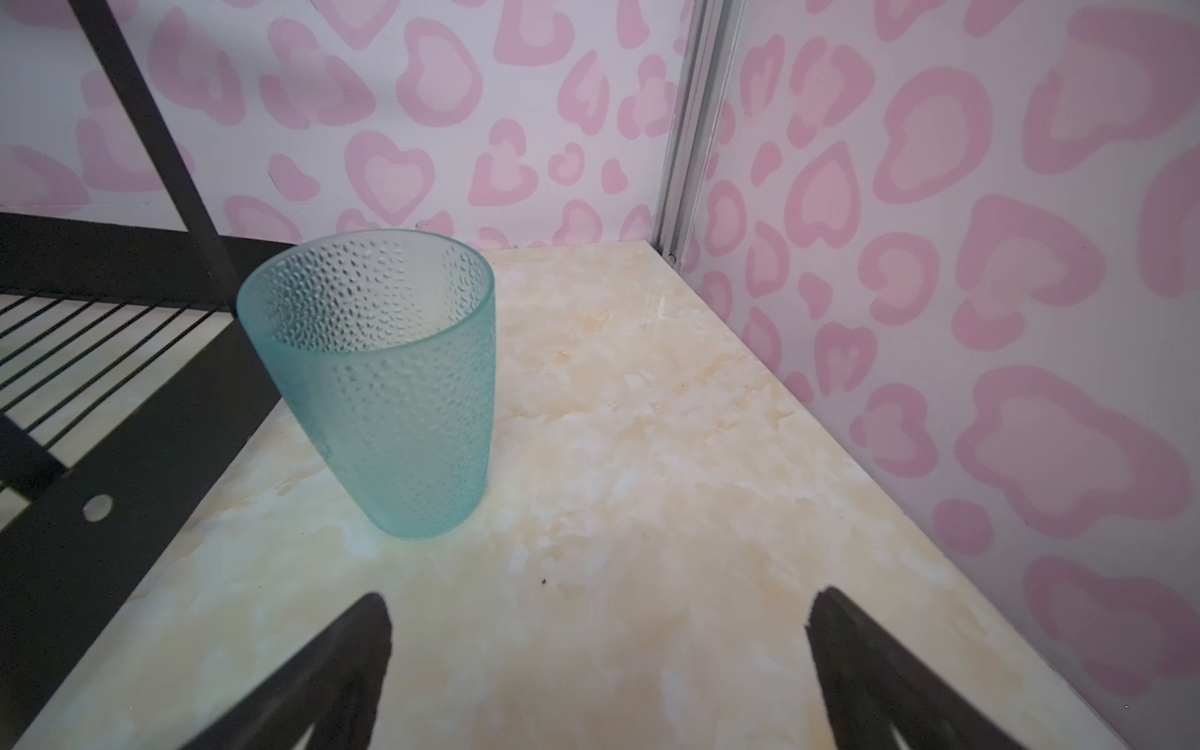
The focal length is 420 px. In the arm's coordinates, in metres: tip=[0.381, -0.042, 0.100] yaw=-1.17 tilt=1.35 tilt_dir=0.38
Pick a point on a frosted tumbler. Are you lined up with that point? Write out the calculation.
Frosted tumbler: at (377, 389)
Where the gripper would land if lowered vertically: (572, 735)
Gap right in the picture ≈ -0.065 m
Gap up in the picture ≈ 0.054 m
Picture right, in the arm's axes = (cos(yaw), sin(yaw)) = (cos(-1.17), sin(-1.17)) = (0.390, -0.921)
Picture up, in the arm's axes = (-sin(yaw), cos(yaw)) = (0.921, 0.390)
Move = gap right * picture right + gap up * picture up = -0.065 * (0.390, -0.921) + 0.054 * (0.921, 0.390) = (0.024, 0.081) m
Goal = tip + move = (0.381, -0.042) + (0.024, 0.081) = (0.405, 0.039) m
Distance to move = sqrt(0.024^2 + 0.081^2) = 0.084 m
Lined up (within 0.02 m)? 0.084 >= 0.02, so no
